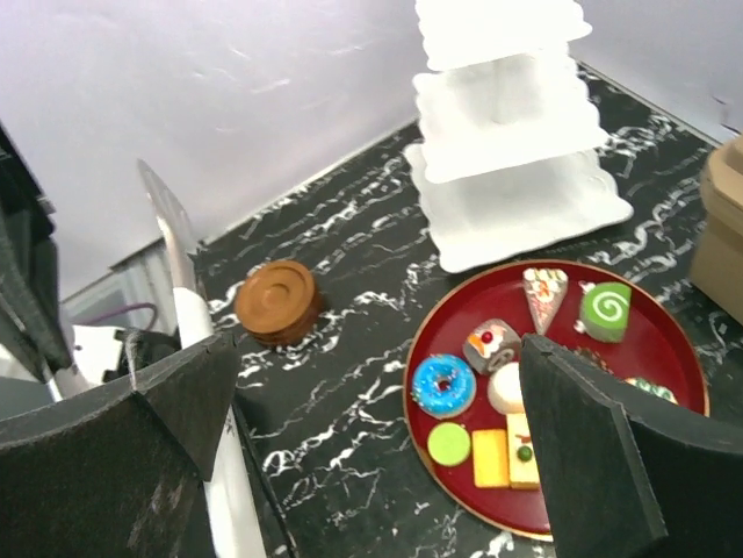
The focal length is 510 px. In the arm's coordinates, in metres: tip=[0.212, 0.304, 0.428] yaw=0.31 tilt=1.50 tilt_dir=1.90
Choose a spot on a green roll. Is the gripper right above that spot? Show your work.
Green roll: pixel (604, 314)
Where the gripper would land: (491, 549)
Gap right in the picture ~ 0.147 m
Gap up in the picture ~ 0.210 m
Picture right, in the arm's axes = (cos(yaw), sin(yaw)) = (cos(0.31), sin(0.31)) = (0.952, 0.305)
Picture up, in the arm's axes = (-sin(yaw), cos(yaw)) = (-0.305, 0.952)
Move = gap right * picture right + gap up * picture up = 0.147 * (0.952, 0.305) + 0.210 * (-0.305, 0.952) = (0.076, 0.245) m
Target = tip + move = (0.212, 0.304) + (0.076, 0.245) = (0.288, 0.549) m
Distance to move = sqrt(0.076**2 + 0.245**2) = 0.257 m
Lined up (within 0.02 m)? 0.257 >= 0.02, so no
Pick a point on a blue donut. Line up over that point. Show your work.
Blue donut: pixel (442, 371)
Where the gripper would land: (491, 549)
Gap right in the picture ~ -0.030 m
Gap up in the picture ~ 0.170 m
Picture right, in the arm's axes = (cos(yaw), sin(yaw)) = (cos(0.31), sin(0.31)) = (0.952, 0.305)
Picture up, in the arm's axes = (-sin(yaw), cos(yaw)) = (-0.305, 0.952)
Move = gap right * picture right + gap up * picture up = -0.030 * (0.952, 0.305) + 0.170 * (-0.305, 0.952) = (-0.080, 0.153) m
Target = tip + move = (0.212, 0.304) + (-0.080, 0.153) = (0.132, 0.457) m
Distance to move = sqrt((-0.080)**2 + 0.153**2) = 0.173 m
Lined up to begin with (within 0.02 m)? 0.173 >= 0.02, so no
